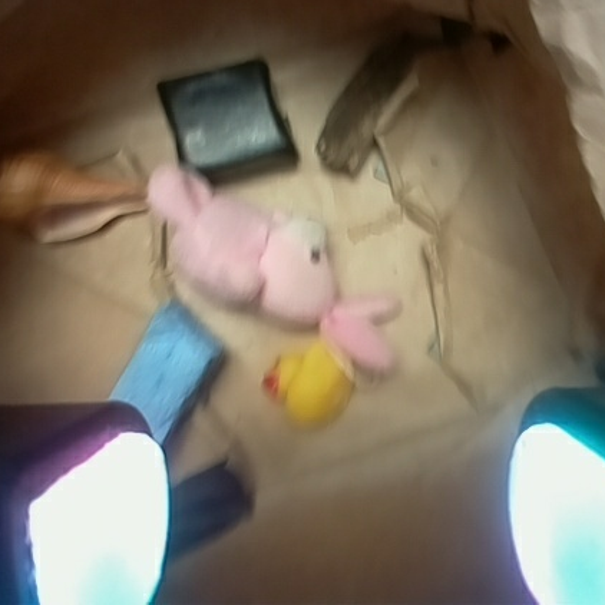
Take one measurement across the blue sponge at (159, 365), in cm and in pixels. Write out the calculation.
Physical size ~ 2.8 cm
Edge pixels: (137, 349), (197, 394)
Apparent size = sqrt((197 - 137)**2 + (394 - 349)**2) = 75 px
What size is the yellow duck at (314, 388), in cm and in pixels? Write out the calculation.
Physical size ~ 3.3 cm
Edge pixels: (283, 356), (340, 414)
Apparent size = sqrt((340 - 283)**2 + (414 - 356)**2) = 81 px
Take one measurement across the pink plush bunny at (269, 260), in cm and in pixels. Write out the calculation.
Physical size ~ 10.6 cm
Edge pixels: (149, 203), (388, 318)
Apparent size = sqrt((388 - 149)**2 + (318 - 203)**2) = 265 px
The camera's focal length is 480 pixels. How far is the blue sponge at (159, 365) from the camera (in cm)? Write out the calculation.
Distance = focal length * physical size / apparent size = 480 * 2.8 / 75 = 17.9 cm
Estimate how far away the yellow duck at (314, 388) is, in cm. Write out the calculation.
Distance = focal length * physical size / apparent size = 480 * 3.3 / 81 = 19.6 cm
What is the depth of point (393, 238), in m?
0.21
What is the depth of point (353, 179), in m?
0.21
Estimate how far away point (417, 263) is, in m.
0.20
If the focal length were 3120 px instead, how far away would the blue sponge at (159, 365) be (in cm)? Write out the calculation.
Distance = focal length * physical size / apparent size = 3120 * 2.8 / 75 = 116.5 cm
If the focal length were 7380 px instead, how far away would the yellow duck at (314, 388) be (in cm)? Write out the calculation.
Distance = focal length * physical size / apparent size = 7380 * 3.3 / 81 = 300.7 cm
